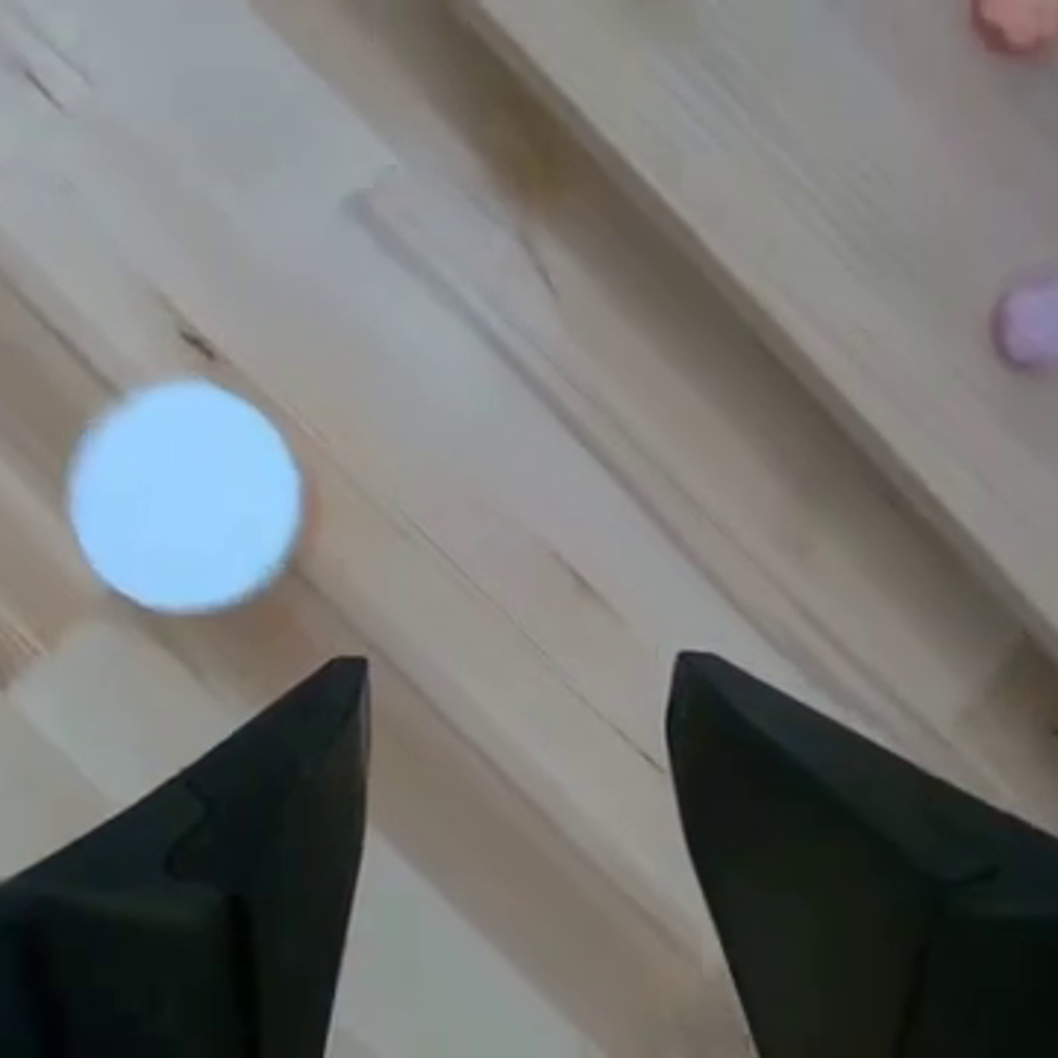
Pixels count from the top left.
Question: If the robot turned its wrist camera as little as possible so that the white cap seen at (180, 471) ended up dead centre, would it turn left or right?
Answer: left

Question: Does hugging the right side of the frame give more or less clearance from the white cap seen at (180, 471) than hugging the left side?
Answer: more

